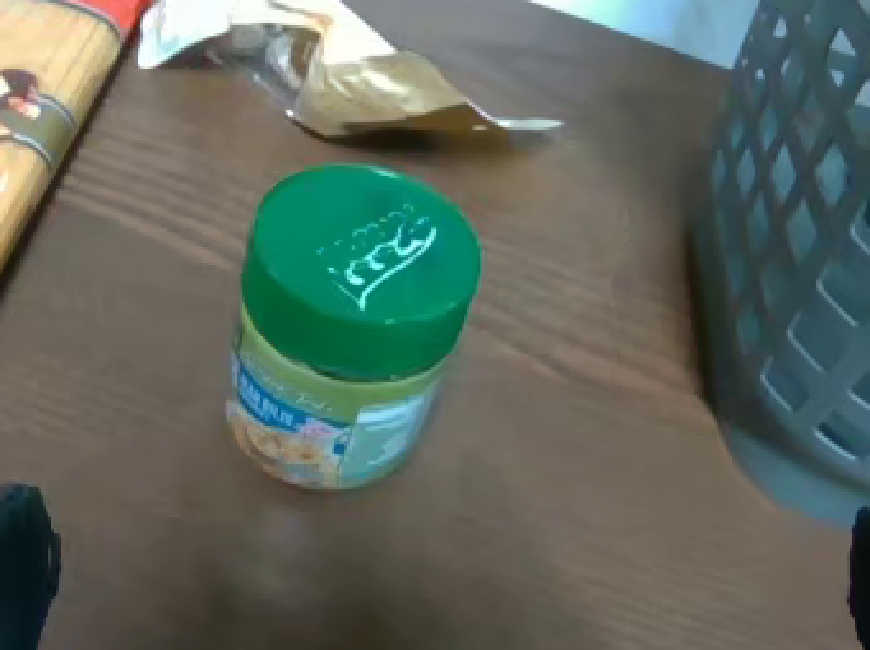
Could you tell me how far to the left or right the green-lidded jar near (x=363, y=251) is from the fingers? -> 2.4 cm left.
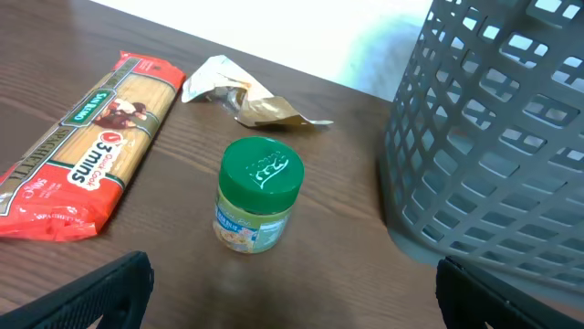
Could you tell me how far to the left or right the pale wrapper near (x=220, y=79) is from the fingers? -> 10.2 cm left.
